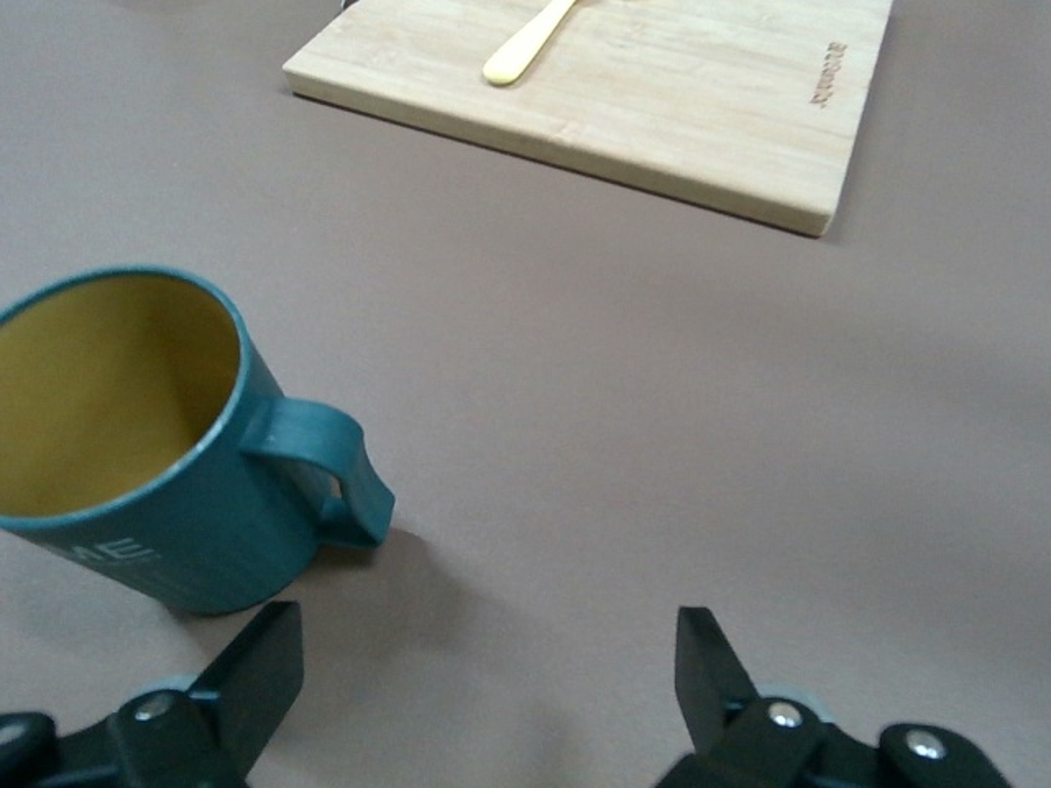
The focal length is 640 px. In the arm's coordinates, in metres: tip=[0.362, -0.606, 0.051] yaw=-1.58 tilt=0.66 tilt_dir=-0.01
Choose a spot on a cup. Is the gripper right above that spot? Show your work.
Cup: at (133, 445)
Where the gripper would land: (502, 681)
Error right in the picture ≈ -0.133 m
Error up in the picture ≈ 0.076 m
Picture right, in the arm's axes = (cos(yaw), sin(yaw)) = (cos(-1.58), sin(-1.58)) = (-0.009, -1.000)
Picture up, in the arm's axes = (-sin(yaw), cos(yaw)) = (1.000, -0.009)
Move = error right * picture right + error up * picture up = -0.133 * (-0.009, -1.000) + 0.076 * (1.000, -0.009) = (0.077, 0.132) m
Target = tip + move = (0.362, -0.606) + (0.077, 0.132) = (0.439, -0.474) m
Distance to move = sqrt(0.077^2 + 0.132^2) = 0.153 m
Lined up (within 0.02 m)? 0.153 >= 0.02, so no
